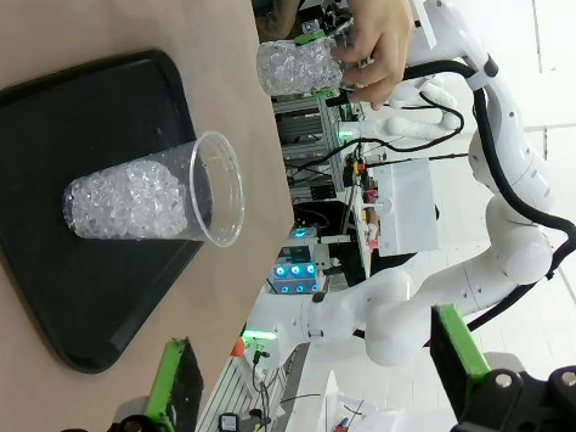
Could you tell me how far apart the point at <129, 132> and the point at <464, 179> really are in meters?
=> Best guess: 4.112 m.
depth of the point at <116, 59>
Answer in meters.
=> It's 0.424 m away.
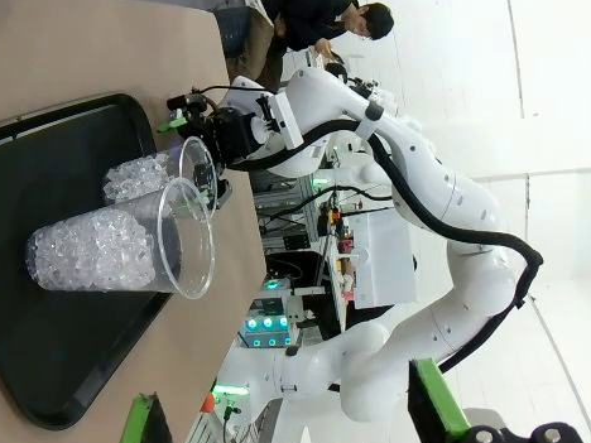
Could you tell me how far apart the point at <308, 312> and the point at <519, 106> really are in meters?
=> Best guess: 2.695 m.
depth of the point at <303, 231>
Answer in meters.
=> It's 2.753 m away.
